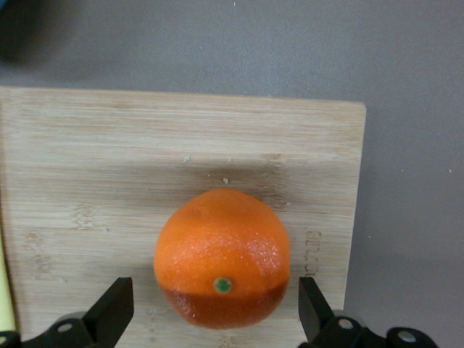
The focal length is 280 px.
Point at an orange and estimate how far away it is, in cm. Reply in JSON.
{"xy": [222, 248], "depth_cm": 12.5}
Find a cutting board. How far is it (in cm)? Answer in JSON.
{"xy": [100, 164], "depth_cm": 18.0}
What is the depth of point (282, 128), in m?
0.176
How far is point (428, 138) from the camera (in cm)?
18.9
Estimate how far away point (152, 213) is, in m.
0.185
